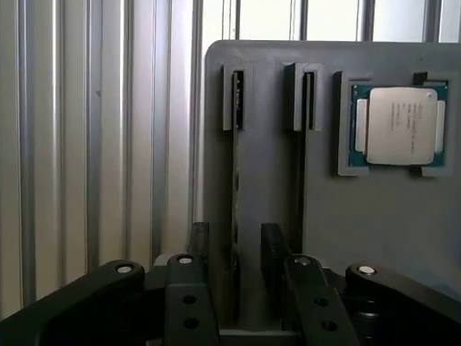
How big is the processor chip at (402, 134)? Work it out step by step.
Real span ≈ 4.2 cm
Edges: (402, 87), (402, 165)
Span in pixels = 165 - 87 = 78 px
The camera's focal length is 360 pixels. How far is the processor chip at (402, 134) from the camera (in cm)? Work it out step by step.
Distance = focal length × real span / span in pixels = 360 × 4.2 / 78 = 19.4 cm
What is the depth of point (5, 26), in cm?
20.9
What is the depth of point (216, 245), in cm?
21.4
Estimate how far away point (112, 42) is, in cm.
21.0
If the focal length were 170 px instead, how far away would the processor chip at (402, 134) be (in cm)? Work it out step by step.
Distance = focal length × real span / span in pixels = 170 × 4.2 / 78 = 9.2 cm
